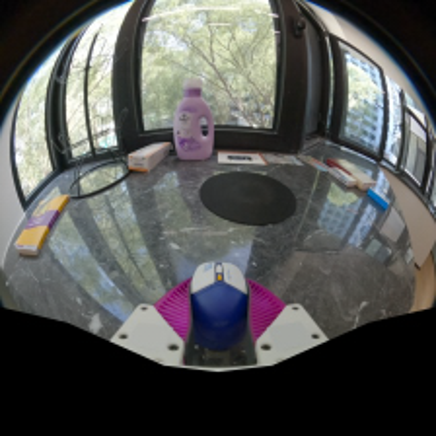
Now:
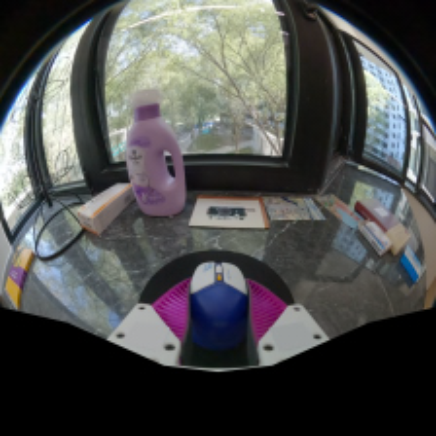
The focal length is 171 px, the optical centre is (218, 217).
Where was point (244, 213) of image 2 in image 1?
[251, 158]
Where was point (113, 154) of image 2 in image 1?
[145, 124]
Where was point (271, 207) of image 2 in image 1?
[267, 157]
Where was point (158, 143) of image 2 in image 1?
[201, 111]
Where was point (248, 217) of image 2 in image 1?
[254, 160]
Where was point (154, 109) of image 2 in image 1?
[198, 91]
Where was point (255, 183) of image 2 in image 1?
[255, 145]
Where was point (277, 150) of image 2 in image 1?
[266, 126]
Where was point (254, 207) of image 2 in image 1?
[256, 156]
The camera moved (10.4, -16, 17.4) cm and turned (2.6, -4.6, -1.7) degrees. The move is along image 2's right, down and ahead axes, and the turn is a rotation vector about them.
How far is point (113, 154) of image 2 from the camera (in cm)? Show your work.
Same point in image 1: (145, 124)
Lens distortion: too large to triangulate
Depth by eye ≈ 44.2 cm
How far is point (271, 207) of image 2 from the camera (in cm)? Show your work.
Same point in image 1: (267, 157)
Lens distortion: too large to triangulate
Depth by eye ≈ 39.1 cm
